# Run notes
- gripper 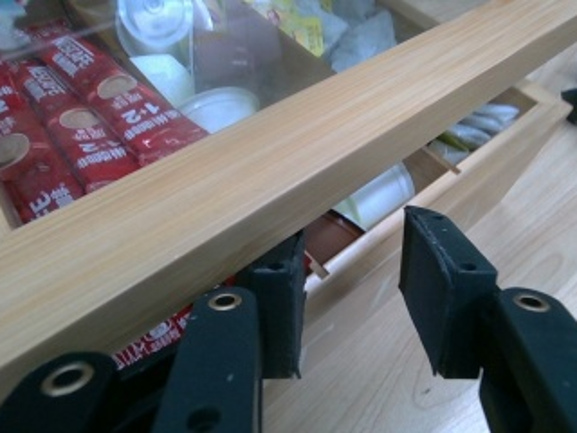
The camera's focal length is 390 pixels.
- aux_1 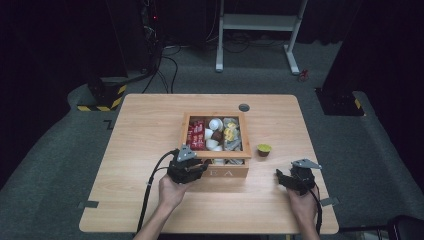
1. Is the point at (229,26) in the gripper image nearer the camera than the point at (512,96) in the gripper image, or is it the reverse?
point at (512,96) in the gripper image
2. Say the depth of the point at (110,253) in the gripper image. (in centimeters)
7.2
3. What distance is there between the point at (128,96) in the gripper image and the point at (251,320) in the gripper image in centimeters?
12.3
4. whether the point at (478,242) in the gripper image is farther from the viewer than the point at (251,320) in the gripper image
yep
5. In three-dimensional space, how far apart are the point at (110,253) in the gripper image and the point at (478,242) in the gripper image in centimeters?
20.2
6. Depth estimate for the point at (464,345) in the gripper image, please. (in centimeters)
7.3
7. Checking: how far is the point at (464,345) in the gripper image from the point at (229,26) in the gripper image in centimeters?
19.7
